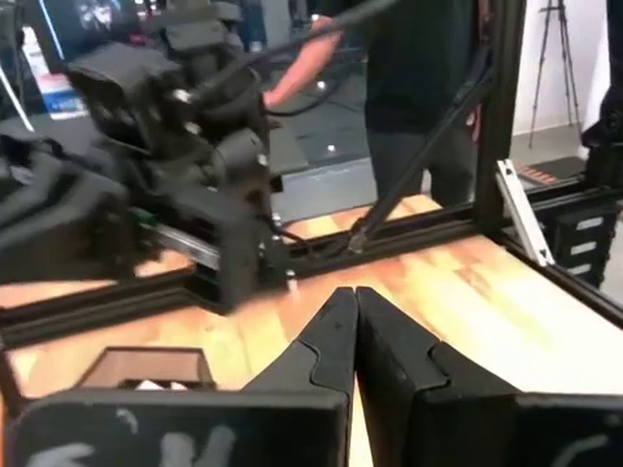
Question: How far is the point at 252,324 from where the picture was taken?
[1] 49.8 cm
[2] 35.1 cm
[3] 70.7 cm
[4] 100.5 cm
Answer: [1] 49.8 cm

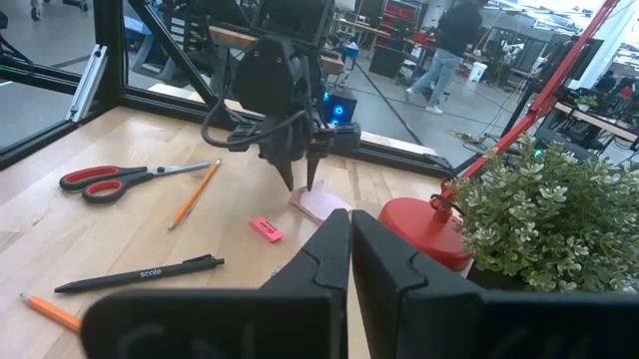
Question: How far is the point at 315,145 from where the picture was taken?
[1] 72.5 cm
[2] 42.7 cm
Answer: [2] 42.7 cm

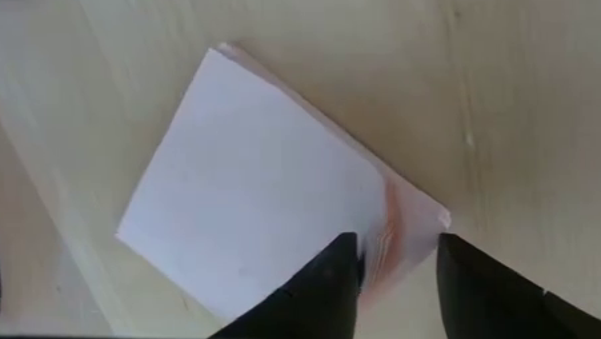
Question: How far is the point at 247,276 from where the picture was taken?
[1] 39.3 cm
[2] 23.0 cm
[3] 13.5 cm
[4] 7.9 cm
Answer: [3] 13.5 cm

